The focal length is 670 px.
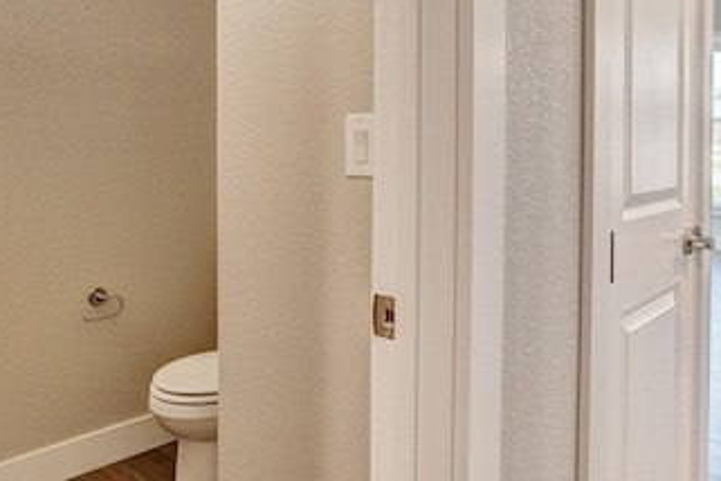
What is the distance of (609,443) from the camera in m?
1.29

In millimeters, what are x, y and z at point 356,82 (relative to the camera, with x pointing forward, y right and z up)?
(1260, -11, 309)

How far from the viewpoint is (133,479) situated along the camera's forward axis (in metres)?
2.37

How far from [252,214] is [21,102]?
1.13m

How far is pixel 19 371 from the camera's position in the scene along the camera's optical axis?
2210mm

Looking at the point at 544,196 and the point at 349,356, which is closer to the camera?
the point at 544,196

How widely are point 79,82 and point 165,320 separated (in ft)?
3.22

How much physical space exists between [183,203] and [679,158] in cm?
180

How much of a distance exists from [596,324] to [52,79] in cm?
188

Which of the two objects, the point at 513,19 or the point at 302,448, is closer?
the point at 513,19

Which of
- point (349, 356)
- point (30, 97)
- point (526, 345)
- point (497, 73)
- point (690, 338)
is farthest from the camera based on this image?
point (30, 97)

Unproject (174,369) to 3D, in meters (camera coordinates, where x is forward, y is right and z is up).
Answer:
(2.16, -0.60, -0.40)

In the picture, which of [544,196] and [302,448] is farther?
[302,448]

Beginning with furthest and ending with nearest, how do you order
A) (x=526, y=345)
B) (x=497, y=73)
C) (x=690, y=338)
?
(x=690, y=338) > (x=526, y=345) > (x=497, y=73)

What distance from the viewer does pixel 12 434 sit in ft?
7.27

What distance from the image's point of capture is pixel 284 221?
143cm

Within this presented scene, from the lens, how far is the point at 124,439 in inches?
99.2

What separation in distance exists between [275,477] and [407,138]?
961mm

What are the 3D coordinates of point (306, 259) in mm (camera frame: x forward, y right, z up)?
(1399, -117, -34)

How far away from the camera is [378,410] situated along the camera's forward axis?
3.11ft

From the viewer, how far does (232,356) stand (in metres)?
1.60

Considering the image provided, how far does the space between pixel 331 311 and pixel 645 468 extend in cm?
72

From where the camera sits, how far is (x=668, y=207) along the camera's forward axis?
1507mm
